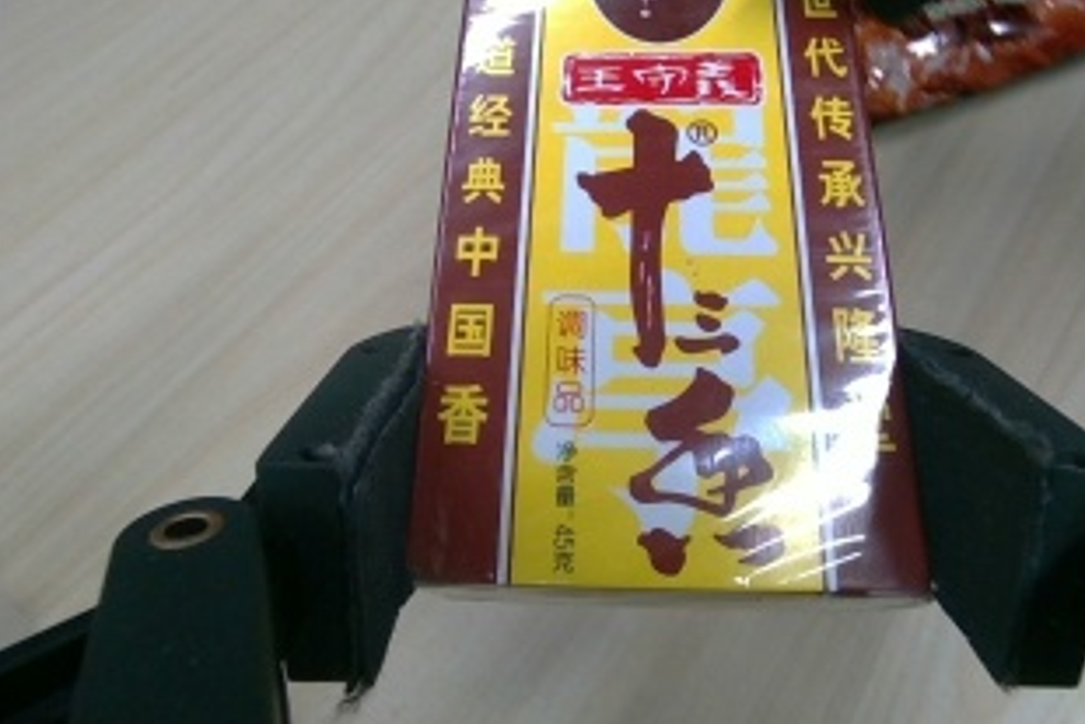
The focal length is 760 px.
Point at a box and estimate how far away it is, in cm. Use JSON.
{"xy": [663, 445], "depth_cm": 7.7}
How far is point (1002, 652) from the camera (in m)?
0.070
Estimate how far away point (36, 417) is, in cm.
23.4
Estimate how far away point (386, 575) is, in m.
0.072
